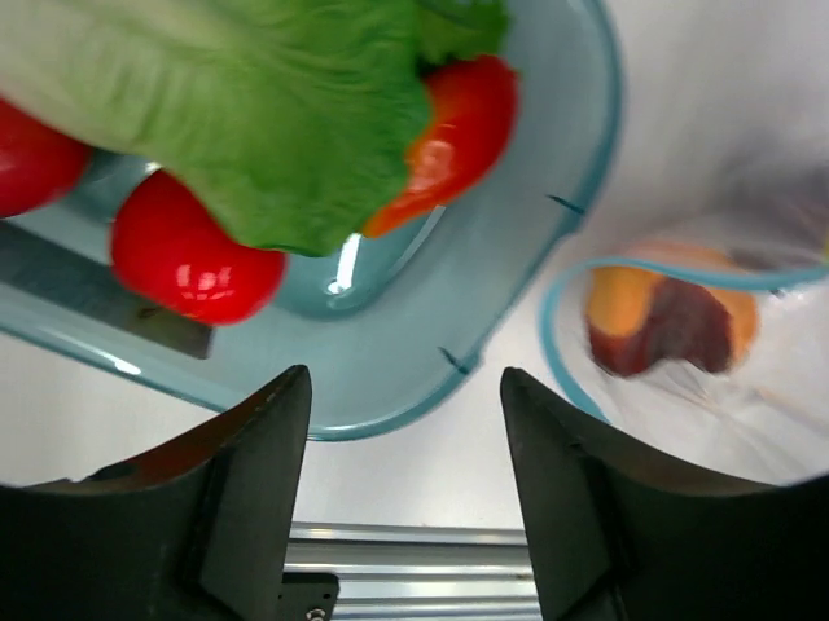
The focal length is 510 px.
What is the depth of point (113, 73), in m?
0.159
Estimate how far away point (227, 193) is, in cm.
18.9
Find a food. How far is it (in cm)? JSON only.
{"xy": [174, 255], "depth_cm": 20.8}
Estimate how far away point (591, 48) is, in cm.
21.9
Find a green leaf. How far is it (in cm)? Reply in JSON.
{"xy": [283, 106], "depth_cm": 18.1}
